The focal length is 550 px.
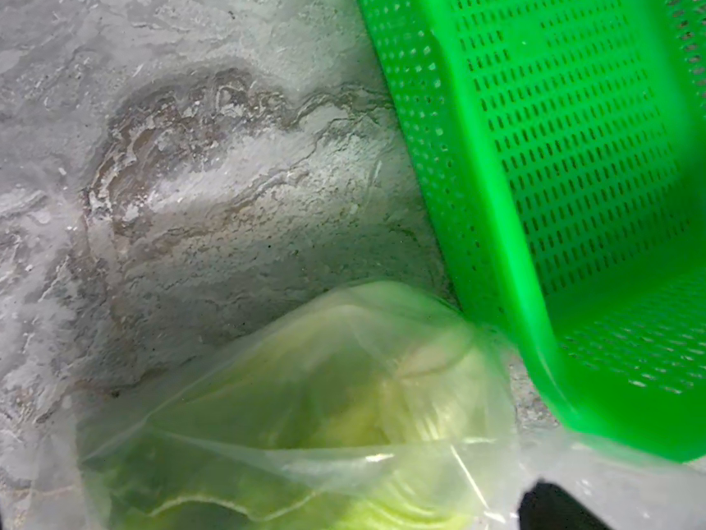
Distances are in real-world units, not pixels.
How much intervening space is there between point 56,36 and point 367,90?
167 mm

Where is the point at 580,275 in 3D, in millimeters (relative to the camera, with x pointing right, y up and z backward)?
(130, -3, -355)

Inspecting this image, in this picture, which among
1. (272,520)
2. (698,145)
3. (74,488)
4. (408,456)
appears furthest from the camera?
(698,145)

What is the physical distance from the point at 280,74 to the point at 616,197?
0.725 feet

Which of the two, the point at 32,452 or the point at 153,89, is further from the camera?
the point at 153,89

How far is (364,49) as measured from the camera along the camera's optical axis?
12.20 inches

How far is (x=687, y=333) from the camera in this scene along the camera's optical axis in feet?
1.041

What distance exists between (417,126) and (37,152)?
0.614 ft

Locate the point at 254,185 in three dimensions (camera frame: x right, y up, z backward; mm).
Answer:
(-53, 40, -280)

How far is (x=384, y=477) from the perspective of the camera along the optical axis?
0.212 m

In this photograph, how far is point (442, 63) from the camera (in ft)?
0.781

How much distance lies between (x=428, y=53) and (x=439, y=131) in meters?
0.035

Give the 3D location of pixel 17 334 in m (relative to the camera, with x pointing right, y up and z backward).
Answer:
(-0.152, -0.029, -0.231)

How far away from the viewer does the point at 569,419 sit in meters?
0.252

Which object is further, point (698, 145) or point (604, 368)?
point (698, 145)

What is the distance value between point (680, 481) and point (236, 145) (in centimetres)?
32.0

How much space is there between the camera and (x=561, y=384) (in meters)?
0.253

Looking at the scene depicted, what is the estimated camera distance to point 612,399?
0.879 ft

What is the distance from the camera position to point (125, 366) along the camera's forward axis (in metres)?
0.250

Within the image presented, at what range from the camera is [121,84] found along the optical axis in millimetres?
254

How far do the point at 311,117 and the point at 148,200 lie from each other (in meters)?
0.098

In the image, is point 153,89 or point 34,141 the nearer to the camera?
point 34,141

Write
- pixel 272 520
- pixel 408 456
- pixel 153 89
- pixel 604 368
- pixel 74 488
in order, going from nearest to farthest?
pixel 272 520
pixel 408 456
pixel 74 488
pixel 153 89
pixel 604 368
